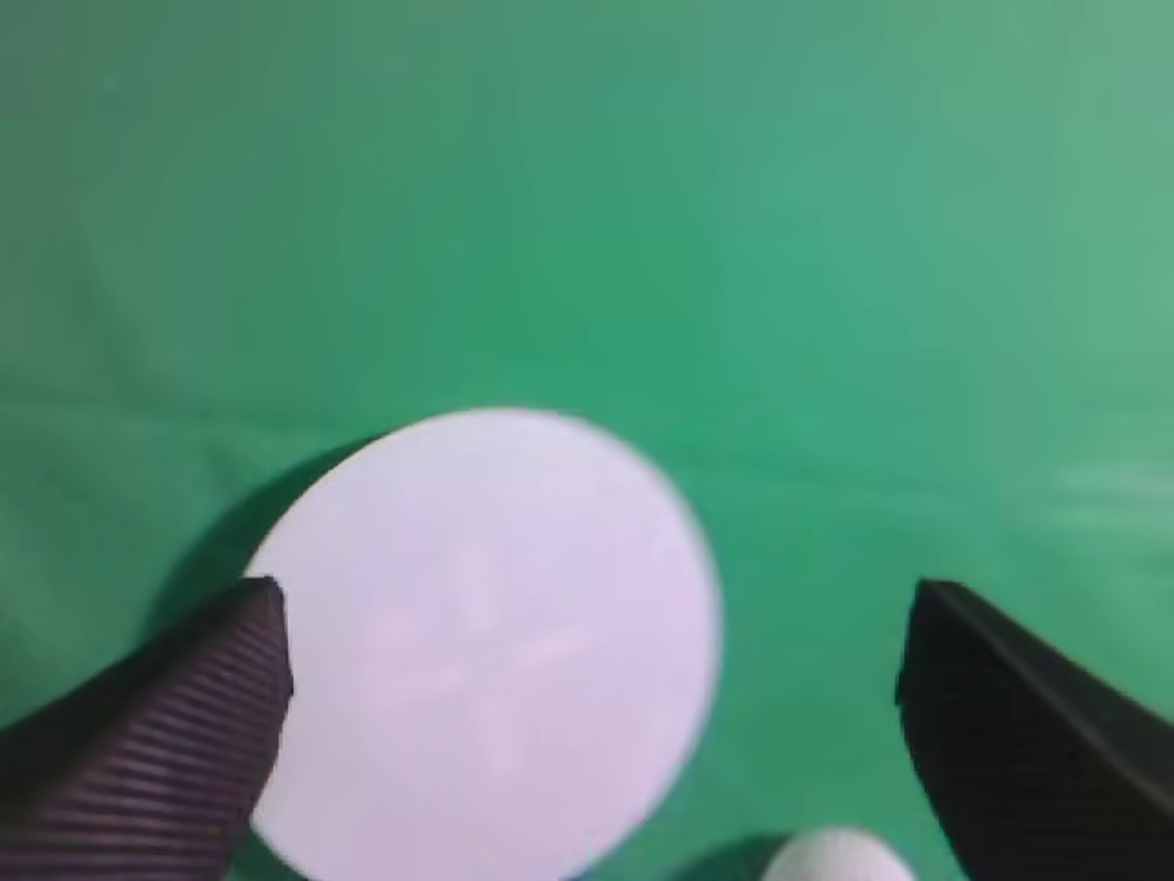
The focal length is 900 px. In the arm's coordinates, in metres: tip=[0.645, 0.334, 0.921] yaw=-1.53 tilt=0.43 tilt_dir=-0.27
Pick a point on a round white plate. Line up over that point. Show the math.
Round white plate: pixel (488, 643)
Going straight down, the gripper lands at: (541, 554)
Error right in the image ≈ -0.012 m
Error up in the image ≈ -0.022 m
Image right, in the arm's axes = (cos(yaw), sin(yaw)) = (cos(-1.53), sin(-1.53)) = (0.041, -0.999)
Image up, in the arm's axes = (-sin(yaw), cos(yaw)) = (0.999, 0.041)
Move = error right × image right + error up × image up = -0.012 × (0.041, -0.999) + (-0.022) × (0.999, 0.041) = (-0.022, 0.011) m
Target = tip + move = (0.645, 0.334) + (-0.022, 0.011) = (0.623, 0.345) m
Length of the move = √((-0.022)² + 0.011²) = 0.025 m
Lined up already (within 0.02 m)? 0.025 ≥ 0.02, so no
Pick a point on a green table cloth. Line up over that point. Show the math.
Green table cloth: pixel (734, 276)
Going straight down, the gripper lands at: (541, 554)
Error right in the image ≈ 0.050 m
Error up in the image ≈ 0.071 m
Image right, in the arm's axes = (cos(yaw), sin(yaw)) = (cos(-1.53), sin(-1.53)) = (0.041, -0.999)
Image up, in the arm's axes = (-sin(yaw), cos(yaw)) = (0.999, 0.041)
Move = error right × image right + error up × image up = 0.050 × (0.041, -0.999) + 0.071 × (0.999, 0.041) = (0.073, -0.047) m
Target = tip + move = (0.645, 0.334) + (0.073, -0.047) = (0.718, 0.287) m
Length of the move = √(0.073² + (-0.047)²) = 0.087 m
Lined up already (within 0.02 m)? 0.087 ≥ 0.02, so no
